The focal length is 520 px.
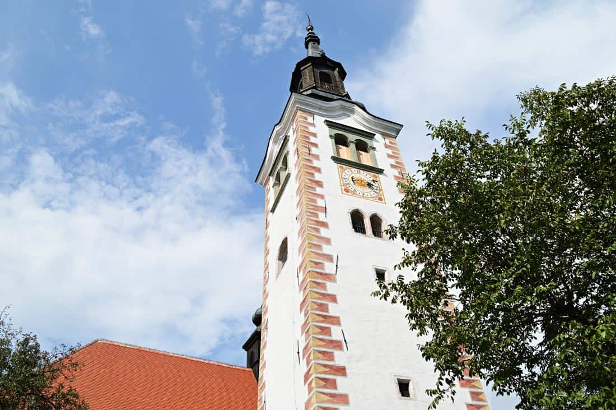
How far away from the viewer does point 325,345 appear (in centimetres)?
1180

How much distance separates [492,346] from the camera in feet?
25.6

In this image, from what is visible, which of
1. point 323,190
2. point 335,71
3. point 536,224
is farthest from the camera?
point 335,71

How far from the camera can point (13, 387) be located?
1046 cm

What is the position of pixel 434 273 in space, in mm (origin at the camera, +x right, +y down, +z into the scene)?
(2302, 1256, 9438)

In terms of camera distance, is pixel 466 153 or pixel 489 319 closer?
pixel 489 319

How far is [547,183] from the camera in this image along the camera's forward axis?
827cm

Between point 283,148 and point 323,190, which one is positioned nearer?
point 323,190

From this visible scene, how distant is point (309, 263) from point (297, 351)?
7.35 feet

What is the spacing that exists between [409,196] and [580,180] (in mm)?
3530

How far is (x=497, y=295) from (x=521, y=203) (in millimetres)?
1540

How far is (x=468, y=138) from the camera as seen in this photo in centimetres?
1003

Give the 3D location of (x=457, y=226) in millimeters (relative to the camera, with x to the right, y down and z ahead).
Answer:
(2602, 370, 8992)

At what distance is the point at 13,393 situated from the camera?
10500 mm

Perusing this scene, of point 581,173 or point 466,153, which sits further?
point 466,153

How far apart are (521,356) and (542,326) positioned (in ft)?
1.94

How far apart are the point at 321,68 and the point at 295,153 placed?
8.37 metres

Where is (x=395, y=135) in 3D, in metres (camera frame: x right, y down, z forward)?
(3.54, -2.81, 20.92)

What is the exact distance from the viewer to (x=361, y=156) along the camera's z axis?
765 inches

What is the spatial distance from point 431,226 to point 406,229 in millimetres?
750

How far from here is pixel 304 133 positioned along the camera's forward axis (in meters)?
18.9

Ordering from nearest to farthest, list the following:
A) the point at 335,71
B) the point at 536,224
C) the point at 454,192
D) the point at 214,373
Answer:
the point at 536,224, the point at 454,192, the point at 214,373, the point at 335,71

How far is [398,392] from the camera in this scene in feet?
37.7
